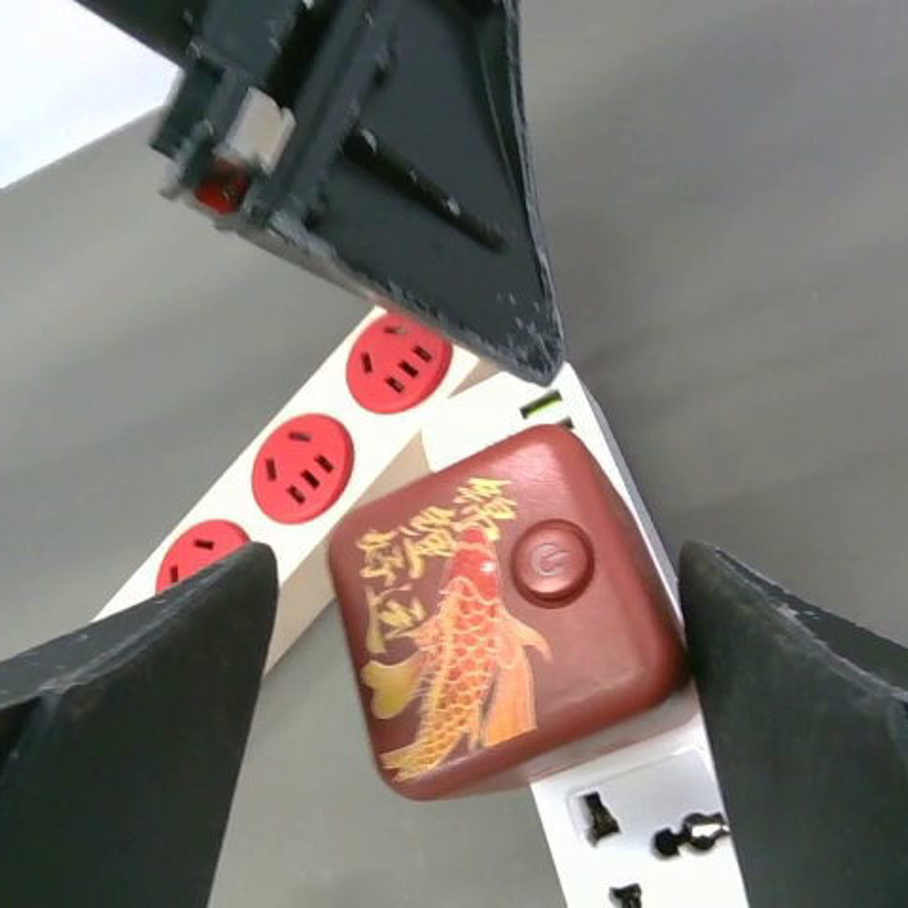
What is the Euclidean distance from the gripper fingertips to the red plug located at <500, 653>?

2.9cm

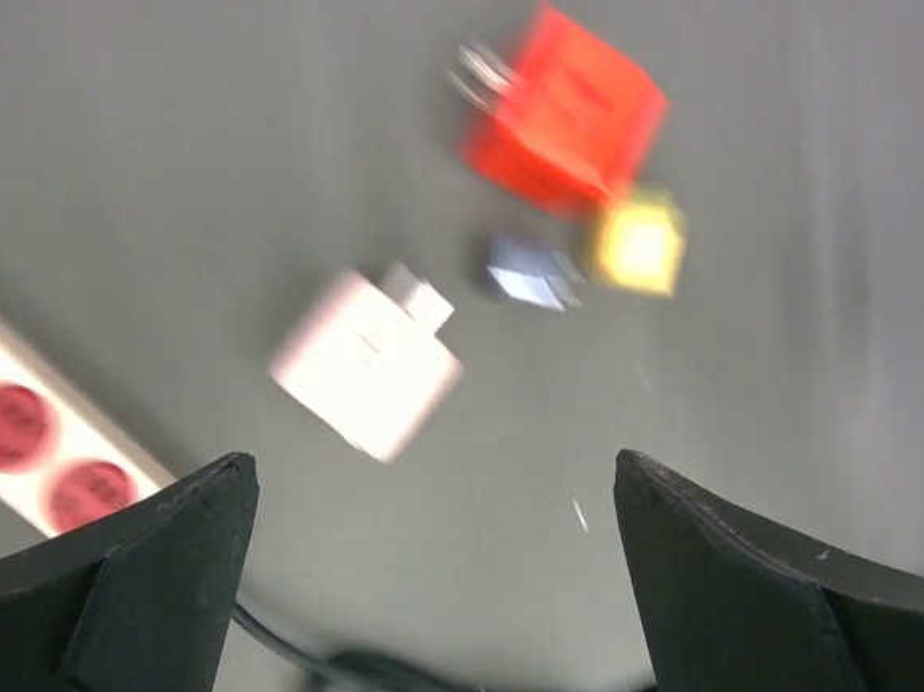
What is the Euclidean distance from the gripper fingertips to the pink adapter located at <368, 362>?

12.3cm

